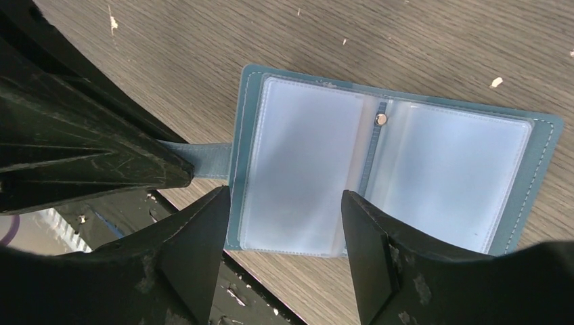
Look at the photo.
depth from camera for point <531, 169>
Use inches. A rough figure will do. 5 inches
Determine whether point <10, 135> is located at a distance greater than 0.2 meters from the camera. No
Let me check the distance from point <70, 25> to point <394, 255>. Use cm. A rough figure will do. 33 centimeters
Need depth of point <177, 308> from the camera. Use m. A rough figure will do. 0.08 meters
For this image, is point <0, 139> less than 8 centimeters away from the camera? No
